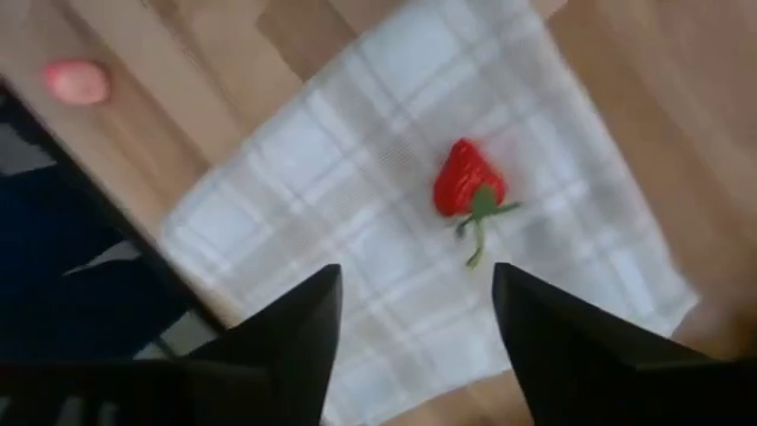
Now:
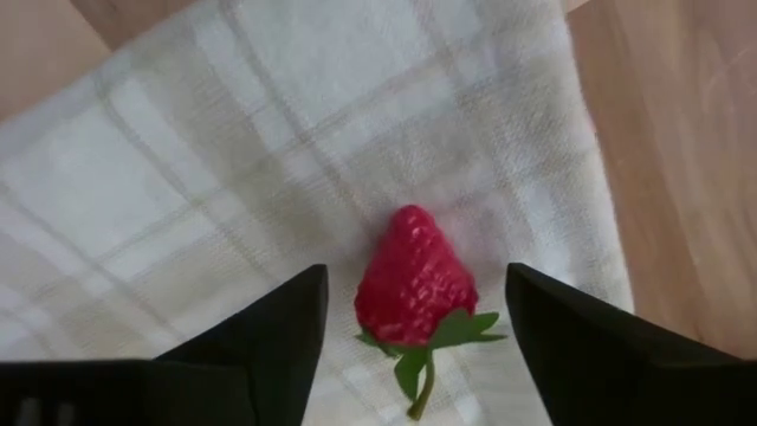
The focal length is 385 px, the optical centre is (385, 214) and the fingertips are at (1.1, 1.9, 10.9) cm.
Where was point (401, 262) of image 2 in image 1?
[455, 171]
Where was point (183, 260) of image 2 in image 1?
[341, 189]
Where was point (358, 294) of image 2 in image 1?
[433, 196]
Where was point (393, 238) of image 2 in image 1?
[452, 159]
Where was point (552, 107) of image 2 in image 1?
[538, 66]
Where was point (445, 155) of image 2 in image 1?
[478, 105]
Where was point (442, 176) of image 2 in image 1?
[479, 119]
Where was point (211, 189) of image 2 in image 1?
[353, 146]
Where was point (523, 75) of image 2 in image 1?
[514, 51]
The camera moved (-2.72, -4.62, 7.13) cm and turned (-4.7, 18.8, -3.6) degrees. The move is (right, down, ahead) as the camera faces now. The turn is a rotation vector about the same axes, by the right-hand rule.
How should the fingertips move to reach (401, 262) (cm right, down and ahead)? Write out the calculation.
Match in image 1: (455, 171)
Lens distortion: small
With the camera's turn undone = (455, 171) rotated by (4.7, -18.8, 3.6) degrees = (331, 139)
Disparity in y = 139 - 262 = -123 px
Pixels from centre = 139 - 214 = -75 px
Depth = (focal length * move down - pixels from centre * move ahead) / disparity = (385 * (-4.62) - (-75) * 7.13) / (-123) = (-1778.7 - (-534.75)) / (-123) = -1243.95 / (-123) = 10.1 cm
Right of the camera = (x - centre x) * depth / focal length = (401 - 385) * 10.1 / 385 = 0.4 cm
Down from the camera = (y - centre y) * depth / focal length = (262 - 214) * 10.1 / 385 = 1.3 cm
Offset = (right, down, depth) - fingertips = (0.4, 1.3, 10.1) - (1.1, 1.9, 10.9) = (-0.7, -0.6, -0.8) cm
Between the fingers? yes
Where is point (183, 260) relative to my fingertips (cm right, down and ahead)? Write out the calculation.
Match in image 1: (341, 189)
Lens distortion: small
With the camera's turn undone = (341, 189) rotated by (4.7, -18.8, 3.6) degrees = (205, 145)
Disparity in y = 145 - 260 = -115 px
Pixels from centre = 145 - 214 = -69 px
Depth = (focal length * move down - pixels from centre * move ahead) / disparity = (385 * (-4.62) - (-69) * 7.13) / (-115) = (-1778.7 - (-491.97)) / (-115) = -1286.73 / (-115) = 11.2 cm
Right of the camera = (x - centre x) * depth / focal length = (183 - 385) * 11.2 / 385 = -5.9 cm
Down from the camera = (y - centre y) * depth / focal length = (260 - 214) * 11.2 / 385 = 1.3 cm
Offset = (right, down, depth) - fingertips = (-5.9, 1.3, 11.2) - (1.1, 1.9, 10.9) = (-7.0, -0.6, 0.3) cm
Between the fingers? no
